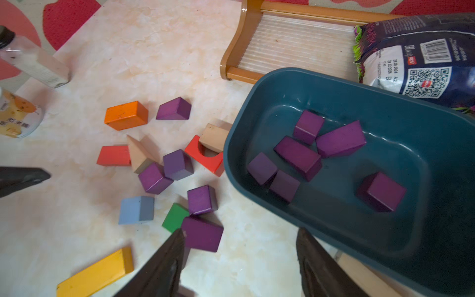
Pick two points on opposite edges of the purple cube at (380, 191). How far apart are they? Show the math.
Physical span ≈ 3.6 cm
Opposite edges: (371, 206), (390, 178)
Span in pixels = sqrt((390 - 371)^2 + (206 - 178)^2) = 34 px
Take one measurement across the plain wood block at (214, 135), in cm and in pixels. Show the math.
Physical span ≈ 3.2 cm
Opposite edges: (209, 149), (218, 127)
Span in pixels = sqrt((218 - 209)^2 + (149 - 127)^2) = 24 px
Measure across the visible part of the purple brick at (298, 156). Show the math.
Physical span ≈ 3.0 cm
Opposite edges: (291, 165), (307, 147)
Span in pixels = sqrt((307 - 291)^2 + (165 - 147)^2) = 24 px
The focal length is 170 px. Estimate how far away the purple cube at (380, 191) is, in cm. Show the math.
Distance = focal length * physical span / span in pixels = 170 * 3.6 / 34 = 18.0 cm
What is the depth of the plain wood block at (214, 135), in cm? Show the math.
Distance = focal length * physical span / span in pixels = 170 * 3.2 / 24 = 22.7 cm
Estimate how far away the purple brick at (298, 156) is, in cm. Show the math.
Distance = focal length * physical span / span in pixels = 170 * 3.0 / 24 = 21.2 cm
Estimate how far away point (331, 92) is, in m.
0.215
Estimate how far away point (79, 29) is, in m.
0.444
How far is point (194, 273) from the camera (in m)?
0.206
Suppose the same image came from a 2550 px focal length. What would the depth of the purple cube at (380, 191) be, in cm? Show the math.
Distance = focal length * physical span / span in pixels = 2550 * 3.6 / 34 = 270.0 cm
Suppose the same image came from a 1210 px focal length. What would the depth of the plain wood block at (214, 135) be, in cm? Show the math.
Distance = focal length * physical span / span in pixels = 1210 * 3.2 / 24 = 161.3 cm
